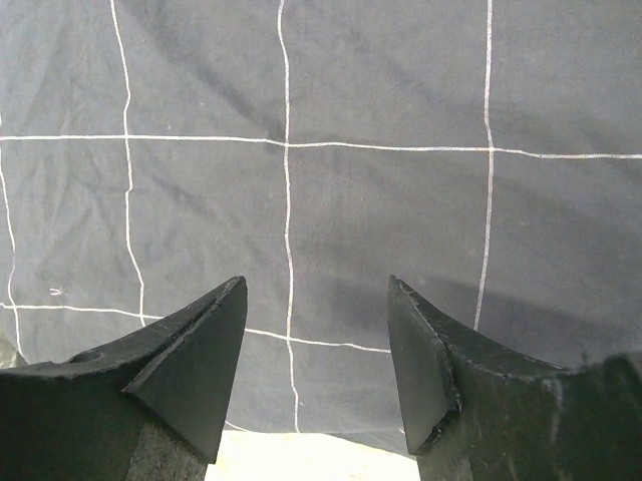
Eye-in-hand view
Q1. For this frame, decide whether the end effector is aligned with the fabric at (x=317, y=287) to within 0.015 meters.
A1. no

